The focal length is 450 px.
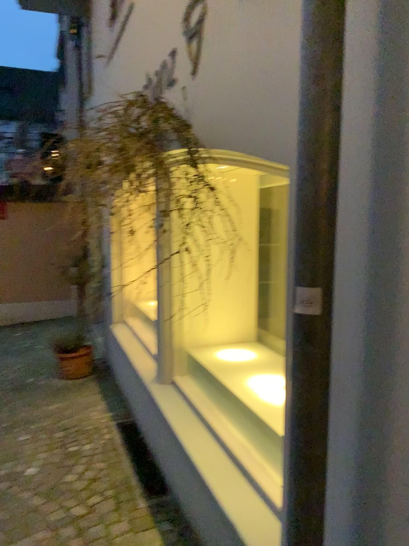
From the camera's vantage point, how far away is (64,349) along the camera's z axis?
4605mm

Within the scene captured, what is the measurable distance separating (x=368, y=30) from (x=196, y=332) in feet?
7.00

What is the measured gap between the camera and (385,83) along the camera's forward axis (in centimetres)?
84

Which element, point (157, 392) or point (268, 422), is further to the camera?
point (157, 392)

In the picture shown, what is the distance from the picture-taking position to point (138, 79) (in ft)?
9.07

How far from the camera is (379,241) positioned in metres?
0.88

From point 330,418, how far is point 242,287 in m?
1.82

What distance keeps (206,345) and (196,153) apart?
54.0 inches

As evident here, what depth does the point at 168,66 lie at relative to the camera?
218 centimetres

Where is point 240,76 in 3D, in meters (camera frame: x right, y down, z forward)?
(0.12, -0.62, 1.48)

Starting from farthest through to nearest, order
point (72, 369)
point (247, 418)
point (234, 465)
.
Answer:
point (72, 369)
point (247, 418)
point (234, 465)

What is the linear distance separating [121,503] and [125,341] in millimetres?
1439

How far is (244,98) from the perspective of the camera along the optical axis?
4.70 feet

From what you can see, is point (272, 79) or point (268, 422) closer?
point (272, 79)

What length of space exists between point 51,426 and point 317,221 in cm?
316

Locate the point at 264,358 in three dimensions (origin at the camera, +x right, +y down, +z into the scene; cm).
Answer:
(33, 49, 244)

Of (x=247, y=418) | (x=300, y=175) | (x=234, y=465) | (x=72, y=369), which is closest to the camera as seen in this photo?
(x=300, y=175)

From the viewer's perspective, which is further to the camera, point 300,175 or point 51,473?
point 51,473

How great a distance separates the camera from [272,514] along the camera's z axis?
146cm

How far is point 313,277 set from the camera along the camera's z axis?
0.84 metres

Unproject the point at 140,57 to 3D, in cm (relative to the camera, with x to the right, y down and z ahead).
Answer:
(-41, -138, 297)

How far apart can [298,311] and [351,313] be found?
13 cm

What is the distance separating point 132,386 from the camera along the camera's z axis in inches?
126
